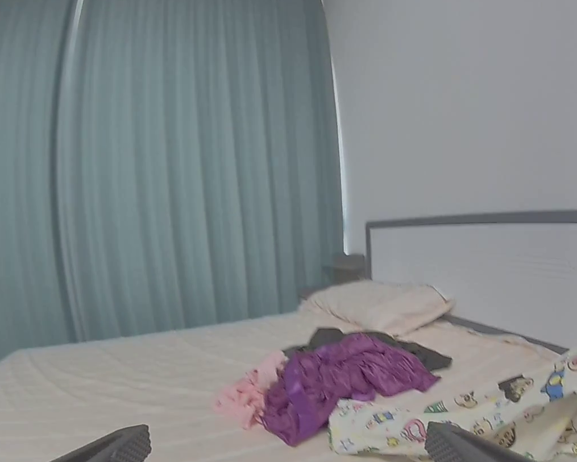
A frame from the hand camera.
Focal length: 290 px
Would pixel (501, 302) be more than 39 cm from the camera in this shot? Yes
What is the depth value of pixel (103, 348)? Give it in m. Roughly 1.091 m
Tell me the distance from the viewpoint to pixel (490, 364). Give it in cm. Roughly 72.1 cm
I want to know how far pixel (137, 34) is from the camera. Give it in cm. Roughly 161.7 cm
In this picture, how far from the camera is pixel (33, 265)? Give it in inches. Roughly 53.7 in
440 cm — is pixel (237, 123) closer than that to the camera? Yes
